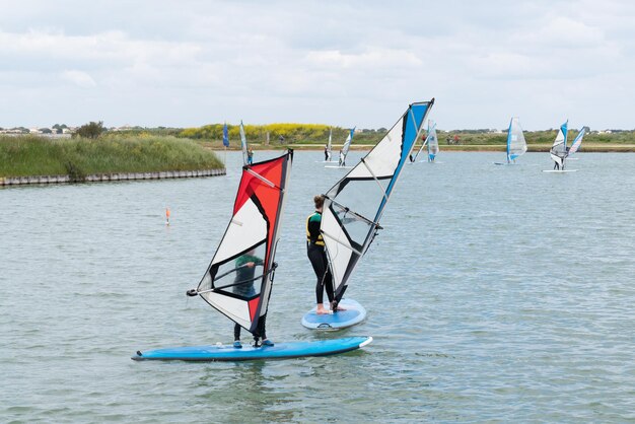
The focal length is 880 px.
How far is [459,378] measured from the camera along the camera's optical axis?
14930 millimetres

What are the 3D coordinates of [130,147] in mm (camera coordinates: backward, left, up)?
(-72562, 15411, 5304)

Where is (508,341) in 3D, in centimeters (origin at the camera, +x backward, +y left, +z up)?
(-1742, -378, -256)

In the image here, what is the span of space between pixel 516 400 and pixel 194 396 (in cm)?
511

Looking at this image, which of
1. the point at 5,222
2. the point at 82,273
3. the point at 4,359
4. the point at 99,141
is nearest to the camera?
the point at 4,359

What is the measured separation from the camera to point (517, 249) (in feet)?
104

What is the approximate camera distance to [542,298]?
21.8 metres

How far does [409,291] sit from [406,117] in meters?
5.85

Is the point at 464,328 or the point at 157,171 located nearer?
the point at 464,328

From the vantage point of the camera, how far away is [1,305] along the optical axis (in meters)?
20.7

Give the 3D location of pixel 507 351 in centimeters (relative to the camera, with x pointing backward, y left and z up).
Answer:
(-1664, -359, -263)

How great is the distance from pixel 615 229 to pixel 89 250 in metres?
22.6

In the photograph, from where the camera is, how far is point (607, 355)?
16.4m

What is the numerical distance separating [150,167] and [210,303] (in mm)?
58318

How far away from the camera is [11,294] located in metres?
22.1

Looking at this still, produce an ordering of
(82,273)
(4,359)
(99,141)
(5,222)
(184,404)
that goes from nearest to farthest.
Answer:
(184,404) → (4,359) → (82,273) → (5,222) → (99,141)

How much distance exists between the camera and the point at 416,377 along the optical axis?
15.0 meters

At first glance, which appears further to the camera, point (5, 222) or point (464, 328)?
point (5, 222)

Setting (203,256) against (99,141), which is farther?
(99,141)

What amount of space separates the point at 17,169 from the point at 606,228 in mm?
40795

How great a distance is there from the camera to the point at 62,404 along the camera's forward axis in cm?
1372

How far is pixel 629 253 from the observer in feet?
101

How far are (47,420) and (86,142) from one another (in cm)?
5816
